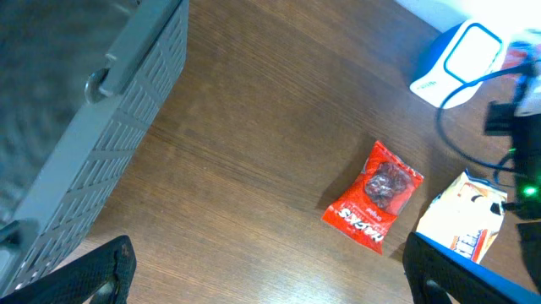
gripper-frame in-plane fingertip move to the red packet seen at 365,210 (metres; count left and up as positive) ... (-0.153, -0.209)
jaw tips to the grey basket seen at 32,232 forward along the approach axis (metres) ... 0.041
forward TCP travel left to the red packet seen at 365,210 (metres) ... 0.290
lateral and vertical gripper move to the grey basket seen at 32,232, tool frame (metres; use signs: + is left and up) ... (+0.128, -0.031)
